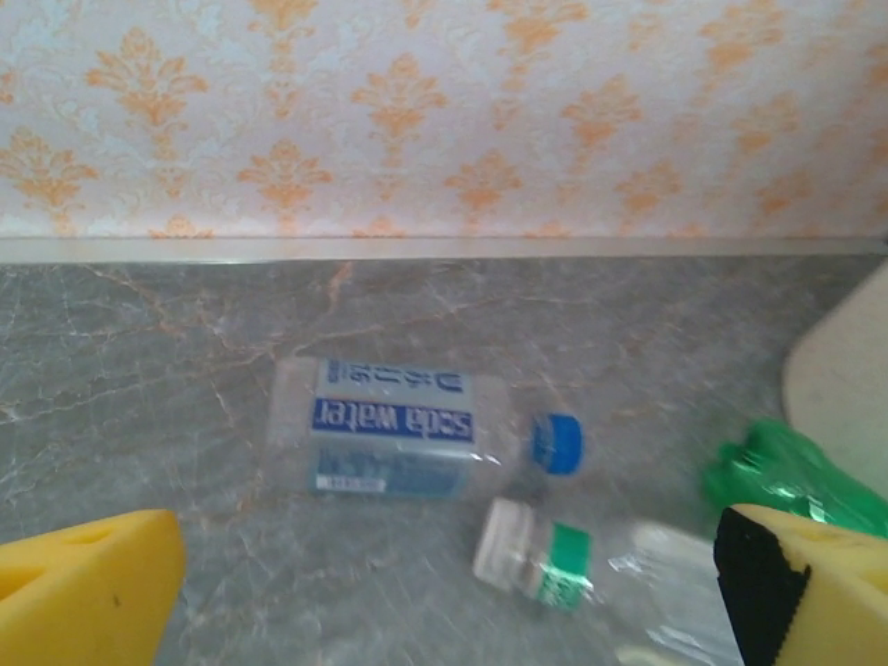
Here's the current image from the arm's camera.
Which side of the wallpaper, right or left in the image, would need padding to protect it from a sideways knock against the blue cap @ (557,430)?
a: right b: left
a

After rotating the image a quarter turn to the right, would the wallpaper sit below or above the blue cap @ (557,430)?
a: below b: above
b

